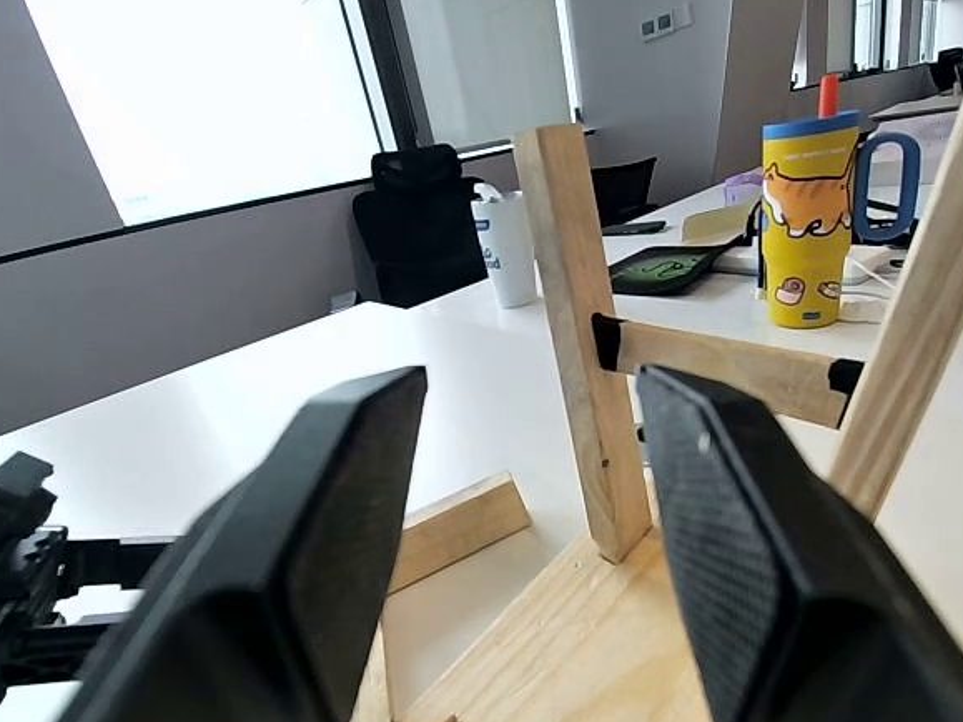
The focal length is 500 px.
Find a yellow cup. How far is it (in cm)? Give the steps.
Location: (817, 172)
Opposite edges: (839, 312), (842, 113)
Size in pixels = √((842 − 839)² + (312 − 113)²) = 199 px
Real size ≈ 19.5 cm
Distance = focal length × real size / size in pixels = 500 × 19.5 / 199 = 49.0 cm
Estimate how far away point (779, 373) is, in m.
0.192
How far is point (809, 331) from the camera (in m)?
0.534
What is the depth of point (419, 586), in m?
0.305
